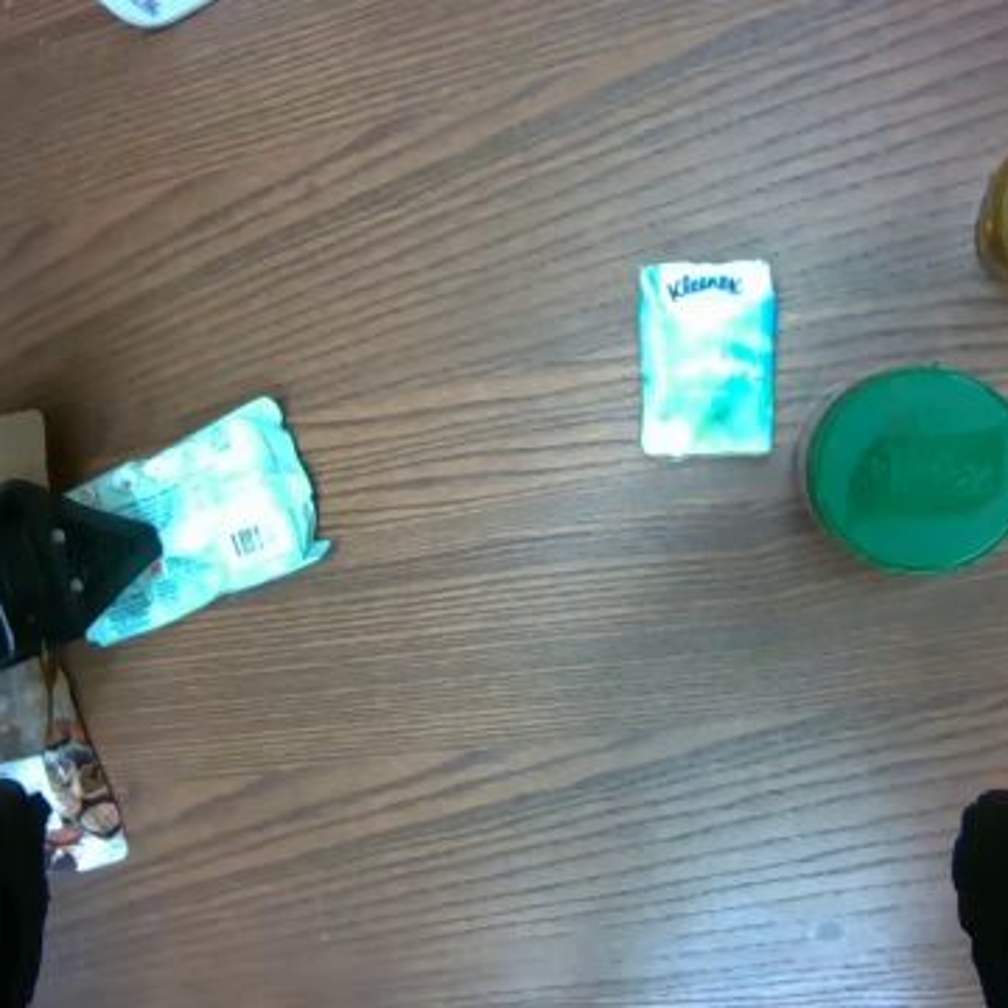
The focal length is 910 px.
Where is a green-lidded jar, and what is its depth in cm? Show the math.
Position in the image: (914, 449)
Opposite edges: (845, 393), (997, 545)
Apparent span = sqrt((997 - 845)^2 + (545 - 393)^2) = 215 px
True span: about 6.6 cm
Distance from the camera = focal length * true span / apparent span = 910 * 6.6 / 215 = 27.9 cm
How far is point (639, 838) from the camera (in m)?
0.396
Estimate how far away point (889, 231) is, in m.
0.358
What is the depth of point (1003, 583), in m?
0.357
